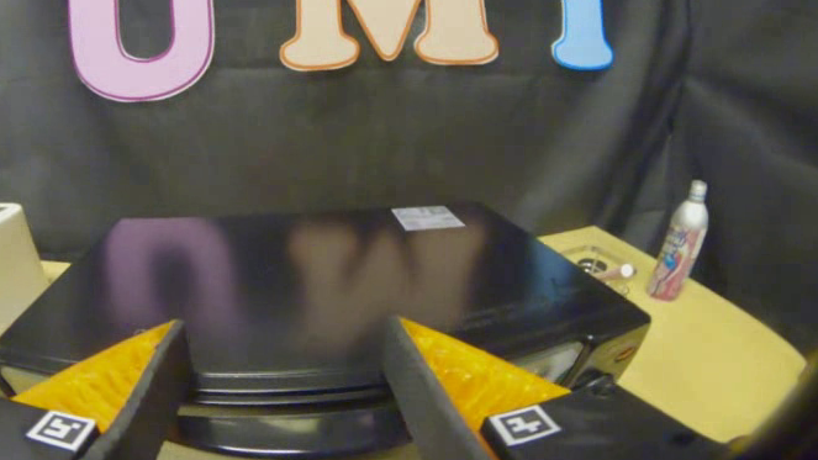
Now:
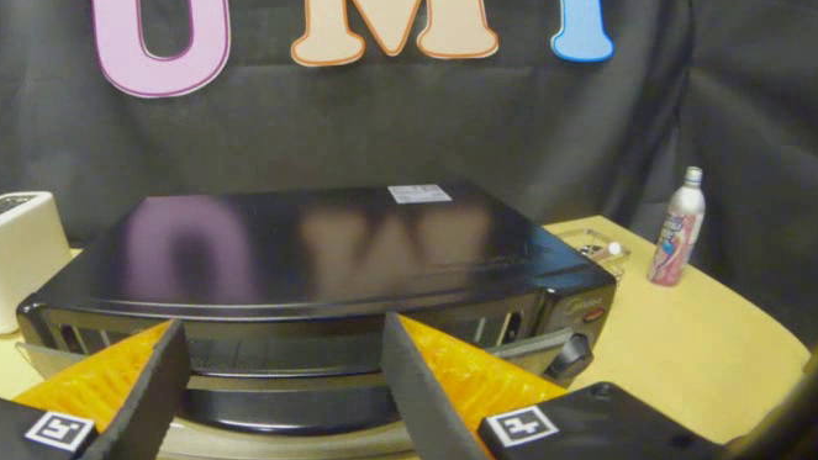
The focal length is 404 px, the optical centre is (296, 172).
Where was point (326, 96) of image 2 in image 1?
[316, 103]
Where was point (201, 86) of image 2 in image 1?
[182, 90]
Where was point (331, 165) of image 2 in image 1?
[320, 176]
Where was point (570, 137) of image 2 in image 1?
[568, 147]
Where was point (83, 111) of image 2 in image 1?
[57, 115]
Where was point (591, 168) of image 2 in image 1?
[588, 178]
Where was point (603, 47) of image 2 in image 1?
[604, 55]
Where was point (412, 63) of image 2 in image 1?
[408, 68]
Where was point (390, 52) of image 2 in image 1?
[386, 56]
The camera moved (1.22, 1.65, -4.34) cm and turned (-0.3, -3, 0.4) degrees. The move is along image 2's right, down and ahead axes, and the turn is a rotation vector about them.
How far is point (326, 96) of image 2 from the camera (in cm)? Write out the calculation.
Same point in image 1: (316, 103)
Lens distortion: too large to triangulate
Estimated depth ≈ 64.2 cm
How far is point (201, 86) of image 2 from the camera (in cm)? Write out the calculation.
Same point in image 1: (182, 90)
Lens distortion: too large to triangulate
Estimated depth ≈ 64.3 cm
